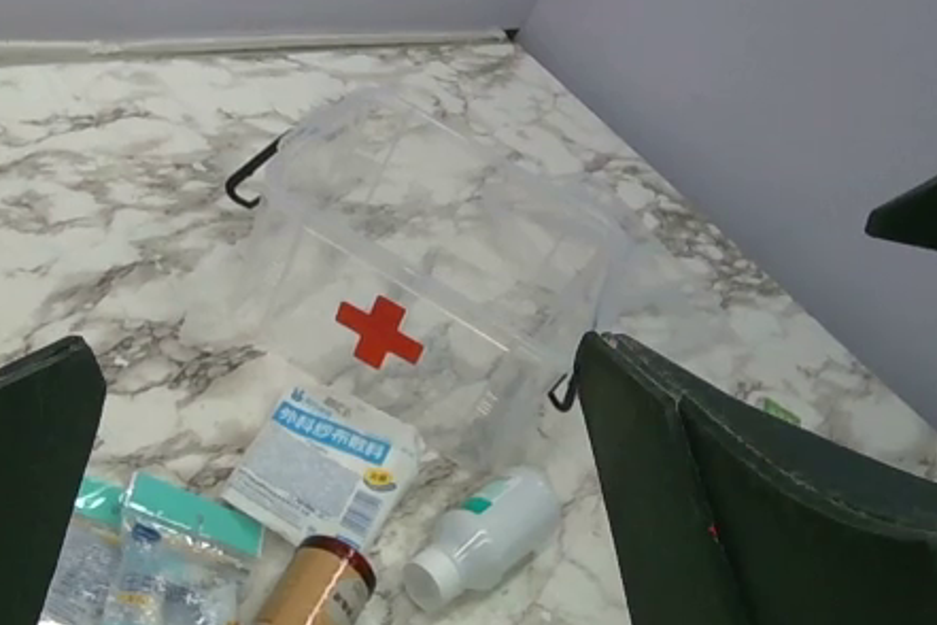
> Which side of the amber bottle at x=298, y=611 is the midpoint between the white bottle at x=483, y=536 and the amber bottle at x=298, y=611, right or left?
right
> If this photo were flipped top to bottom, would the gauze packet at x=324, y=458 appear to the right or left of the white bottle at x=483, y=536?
left
